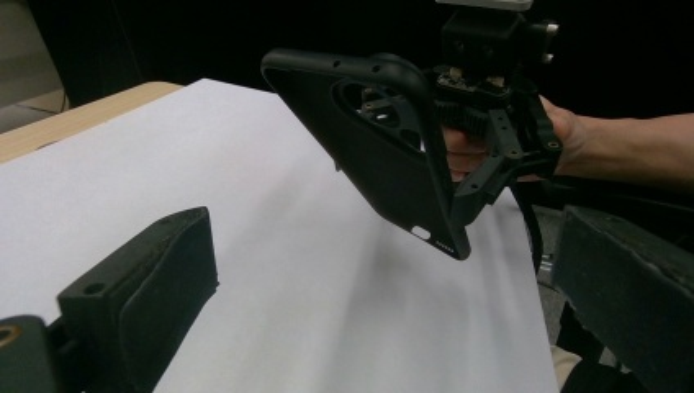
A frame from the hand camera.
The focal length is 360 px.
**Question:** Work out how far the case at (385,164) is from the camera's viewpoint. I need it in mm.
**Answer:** 185 millimetres

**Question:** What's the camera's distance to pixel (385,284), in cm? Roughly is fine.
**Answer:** 27 centimetres

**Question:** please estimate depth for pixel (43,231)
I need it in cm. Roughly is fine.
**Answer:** 28 centimetres

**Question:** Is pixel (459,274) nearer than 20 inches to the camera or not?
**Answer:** yes

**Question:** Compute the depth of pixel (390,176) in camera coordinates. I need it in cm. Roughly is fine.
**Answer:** 19 centimetres

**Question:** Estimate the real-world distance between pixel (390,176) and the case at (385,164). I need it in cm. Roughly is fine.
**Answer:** 1 centimetre

